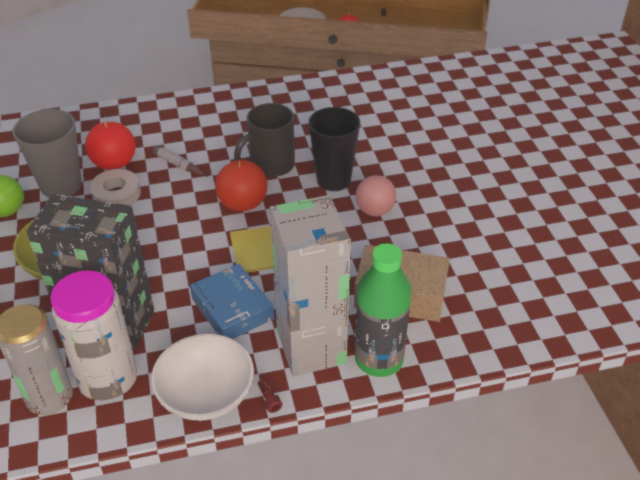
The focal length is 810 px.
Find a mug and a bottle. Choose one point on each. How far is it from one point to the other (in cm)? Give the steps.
Mug: pixel (270, 142), depth ≈ 116.5 cm
Bottle: pixel (382, 314), depth ≈ 87.1 cm
Difference in the image plane ≈ 25.9 cm
Depth difference = 116.5 − 87.1 = 29.4 cm
Straight-line distance = √(difference in the image plane² + depth difference²) = √(25.9² + 29.4²) = 39.2 cm
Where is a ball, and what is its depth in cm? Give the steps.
Location: (376, 195)
Edges: (362, 210), (390, 181)
Size in pixels = √((390 − 362)² + (210 − 181)²) = 40 px
Real size ≈ 5.6 cm
Depth = focal length × real size / size in pixels = 810 × 5.6 / 40 = 113.4 cm
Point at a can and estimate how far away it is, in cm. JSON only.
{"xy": [34, 359], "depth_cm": 84.3}
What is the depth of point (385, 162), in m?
1.23
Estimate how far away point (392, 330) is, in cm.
89.1
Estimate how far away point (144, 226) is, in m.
1.13
